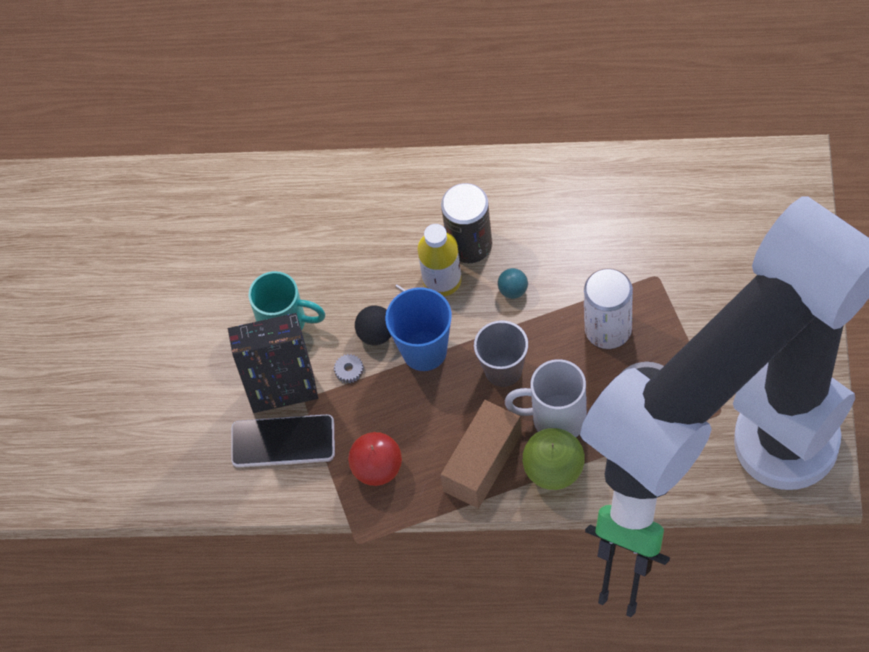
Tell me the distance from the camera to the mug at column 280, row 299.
About 3.05 metres from the camera.
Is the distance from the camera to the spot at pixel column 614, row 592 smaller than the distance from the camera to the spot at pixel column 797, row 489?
No.
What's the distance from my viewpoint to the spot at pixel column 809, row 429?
It's about 2.71 metres away.
